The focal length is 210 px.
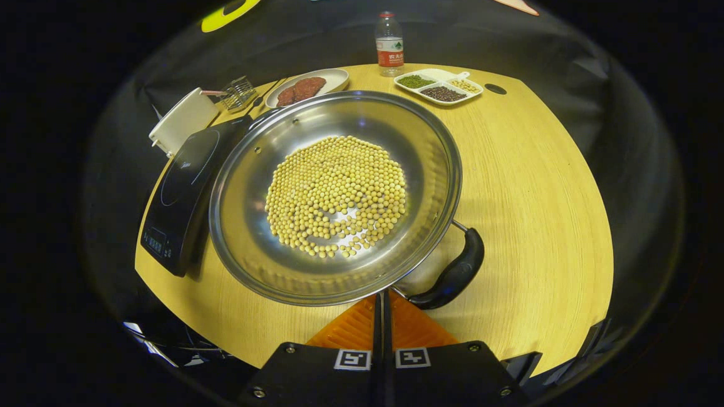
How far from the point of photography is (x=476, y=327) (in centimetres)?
14.3

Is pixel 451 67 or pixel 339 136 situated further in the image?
pixel 451 67

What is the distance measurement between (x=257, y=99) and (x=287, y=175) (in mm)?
339

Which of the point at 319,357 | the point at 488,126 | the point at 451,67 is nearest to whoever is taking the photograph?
the point at 319,357

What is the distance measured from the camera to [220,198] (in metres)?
0.199

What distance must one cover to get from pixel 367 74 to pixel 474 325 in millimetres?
607

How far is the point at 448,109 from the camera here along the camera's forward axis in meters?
0.307

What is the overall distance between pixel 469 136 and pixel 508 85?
339 mm

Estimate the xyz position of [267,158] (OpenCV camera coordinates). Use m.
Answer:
(-0.126, -0.070, 0.247)

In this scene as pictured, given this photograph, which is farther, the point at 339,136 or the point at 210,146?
the point at 210,146

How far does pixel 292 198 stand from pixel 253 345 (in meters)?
0.224

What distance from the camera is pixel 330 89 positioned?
0.410 meters

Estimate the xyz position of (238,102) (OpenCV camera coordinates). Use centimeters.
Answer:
(-35.4, -32.9, 42.5)

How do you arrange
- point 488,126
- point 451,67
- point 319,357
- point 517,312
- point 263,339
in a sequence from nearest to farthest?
point 319,357, point 517,312, point 263,339, point 488,126, point 451,67

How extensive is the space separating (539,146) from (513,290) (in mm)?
271

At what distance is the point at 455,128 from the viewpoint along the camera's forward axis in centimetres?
28.1

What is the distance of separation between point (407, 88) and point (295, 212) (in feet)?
1.066

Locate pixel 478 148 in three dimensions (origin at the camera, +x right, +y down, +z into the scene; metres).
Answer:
(0.167, -0.093, 0.252)

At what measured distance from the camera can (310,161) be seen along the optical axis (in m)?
0.246

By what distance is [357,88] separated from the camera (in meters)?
0.396

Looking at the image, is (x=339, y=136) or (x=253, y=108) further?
(x=253, y=108)

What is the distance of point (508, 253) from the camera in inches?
6.86

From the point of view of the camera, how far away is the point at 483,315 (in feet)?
0.483
